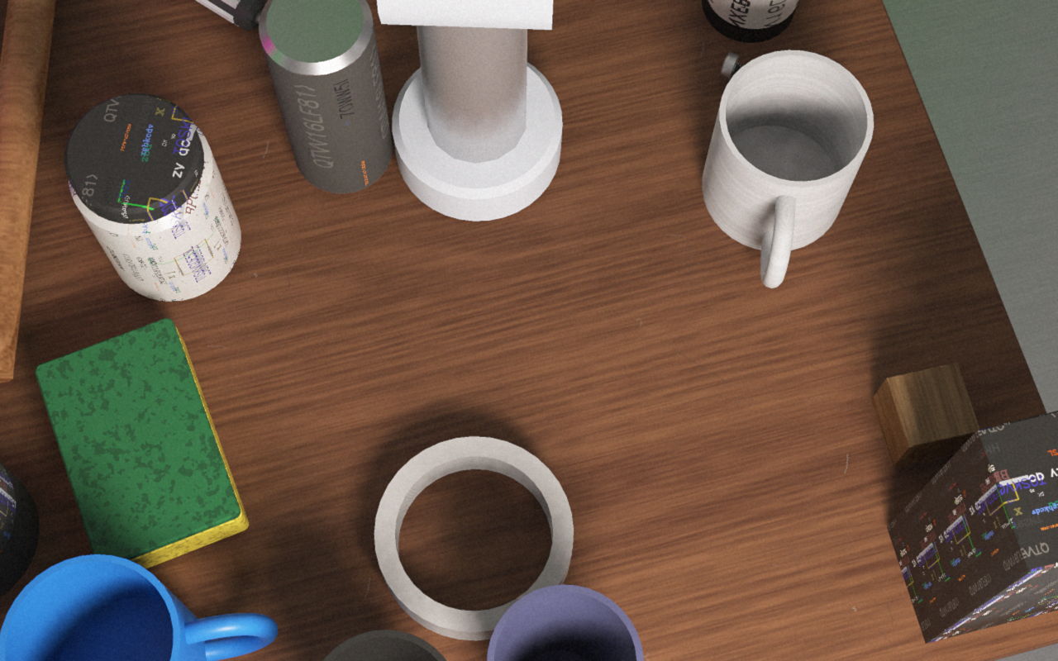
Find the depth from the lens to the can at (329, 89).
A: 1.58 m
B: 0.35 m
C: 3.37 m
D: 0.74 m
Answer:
D
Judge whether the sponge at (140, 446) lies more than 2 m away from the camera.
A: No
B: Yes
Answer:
A
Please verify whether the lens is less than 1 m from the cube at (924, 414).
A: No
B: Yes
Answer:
B
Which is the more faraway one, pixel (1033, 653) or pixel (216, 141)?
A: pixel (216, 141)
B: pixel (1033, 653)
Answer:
B
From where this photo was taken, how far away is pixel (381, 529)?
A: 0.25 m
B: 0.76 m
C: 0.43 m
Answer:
B
